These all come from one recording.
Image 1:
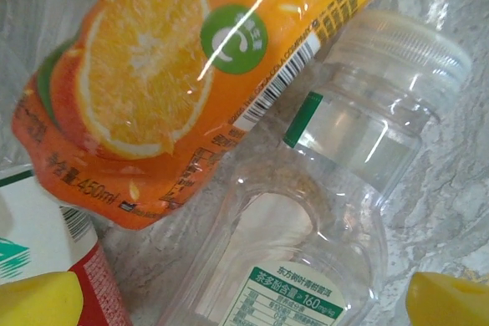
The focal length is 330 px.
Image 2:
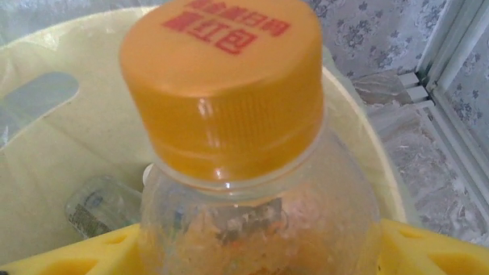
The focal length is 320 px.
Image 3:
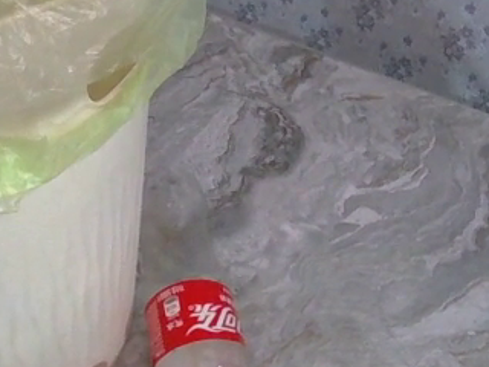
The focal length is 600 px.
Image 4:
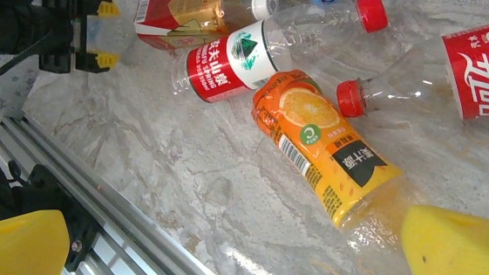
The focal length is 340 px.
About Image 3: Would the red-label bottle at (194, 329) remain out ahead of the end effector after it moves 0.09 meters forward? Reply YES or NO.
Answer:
YES.
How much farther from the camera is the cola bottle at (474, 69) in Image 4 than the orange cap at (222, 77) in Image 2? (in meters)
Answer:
0.161 meters.
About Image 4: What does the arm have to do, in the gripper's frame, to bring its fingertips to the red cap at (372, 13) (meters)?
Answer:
0.118 meters right, then 0.013 meters up, then 0.215 meters forward.
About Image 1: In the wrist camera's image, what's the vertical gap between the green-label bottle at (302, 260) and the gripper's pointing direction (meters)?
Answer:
0.007 meters up.
